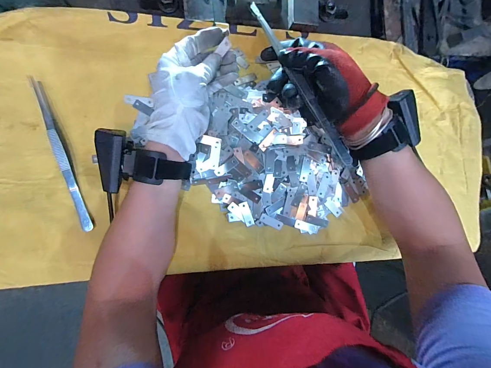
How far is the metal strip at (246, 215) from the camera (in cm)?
33.9
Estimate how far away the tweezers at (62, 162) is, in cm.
29.6
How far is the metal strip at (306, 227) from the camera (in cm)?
35.5
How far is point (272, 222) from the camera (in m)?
0.343
